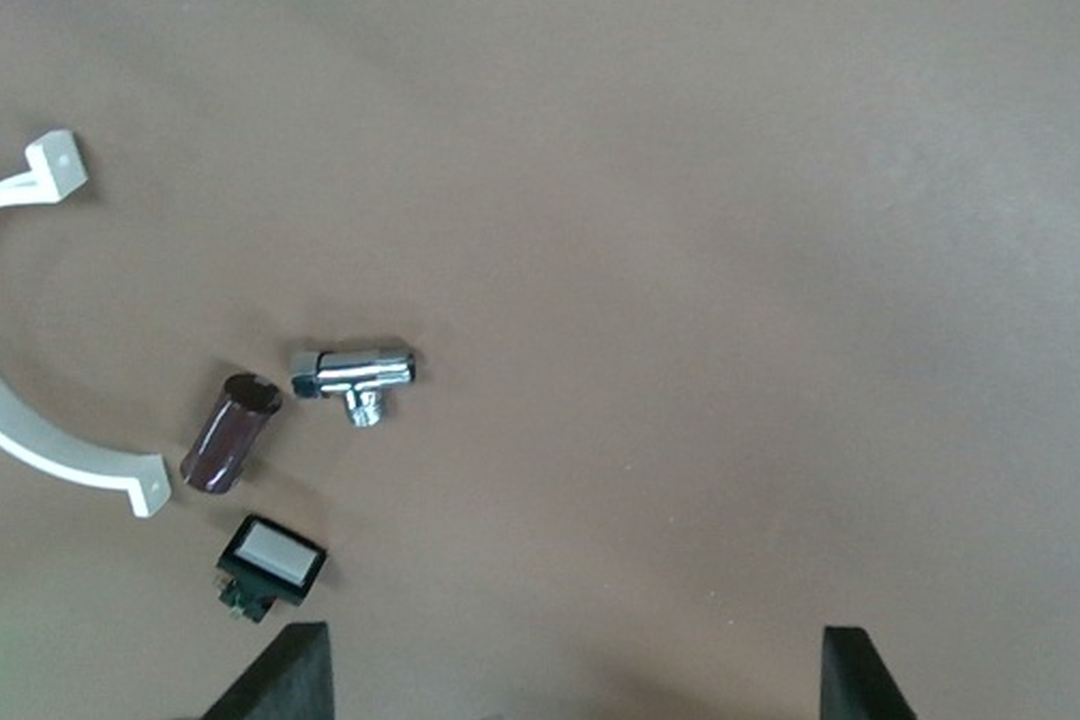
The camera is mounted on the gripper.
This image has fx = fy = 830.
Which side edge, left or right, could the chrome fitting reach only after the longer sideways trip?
right
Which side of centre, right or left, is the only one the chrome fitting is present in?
left
